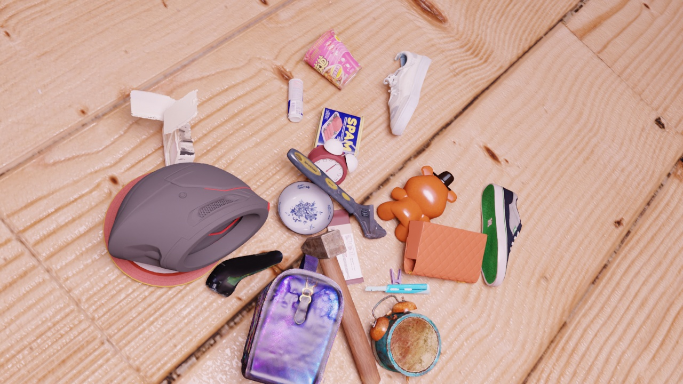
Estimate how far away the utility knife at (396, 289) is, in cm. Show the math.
Opposite edges: (364, 288), (429, 288)
True size parallel to the image plane ≈ 13.0 cm
Apparent size = 429 - 364 = 65 px
Focal length ≈ 490 px
Distance = focal length × true size / apparent size = 490 × 13.0 / 65 = 98.0 cm
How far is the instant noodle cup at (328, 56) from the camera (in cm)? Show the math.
Opposite edges: (314, 43), (354, 76)
True size parallel to the image plane ≈ 11.9 cm
Apparent size = √((354 - 314)² + (76 - 43)²) = 52 px
Distance = focal length × true size / apparent size = 490 × 11.9 / 52 = 112.1 cm
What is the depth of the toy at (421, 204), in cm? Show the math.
Opposite edges: (384, 220), (449, 172)
True size parallel to the image plane ≈ 17.1 cm
Apparent size = √((449 - 384)² + (220 - 172)²) = 81 px
Distance = focal length × true size / apparent size = 490 × 17.1 / 81 = 103.4 cm
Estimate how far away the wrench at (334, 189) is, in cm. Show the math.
Opposite edges: (292, 148), (381, 237)
True size parallel to the image plane ≈ 25.5 cm
Apparent size = √((381 - 292)² + (237 - 148)²) = 126 px
Distance = focal length × true size / apparent size = 490 × 25.5 / 126 = 99.2 cm
